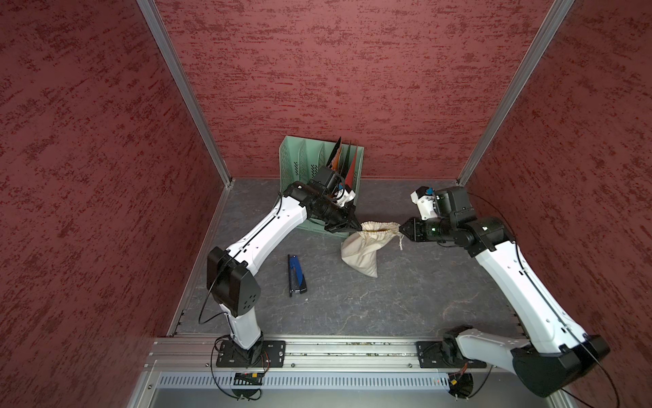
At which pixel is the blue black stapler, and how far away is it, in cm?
(296, 281), 88.3 cm
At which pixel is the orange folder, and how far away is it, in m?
(335, 163), 0.850 m
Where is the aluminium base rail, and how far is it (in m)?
(370, 354), 0.768 m
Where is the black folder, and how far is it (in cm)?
(328, 165), 84.9 cm
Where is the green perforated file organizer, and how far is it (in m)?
(294, 162), 1.107 m
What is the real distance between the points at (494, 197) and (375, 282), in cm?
62.8
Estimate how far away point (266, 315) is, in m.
0.833
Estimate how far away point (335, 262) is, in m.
0.952
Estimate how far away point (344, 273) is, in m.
0.927
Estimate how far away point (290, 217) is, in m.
0.530
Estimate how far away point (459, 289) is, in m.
0.893
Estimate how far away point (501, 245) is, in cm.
46.4
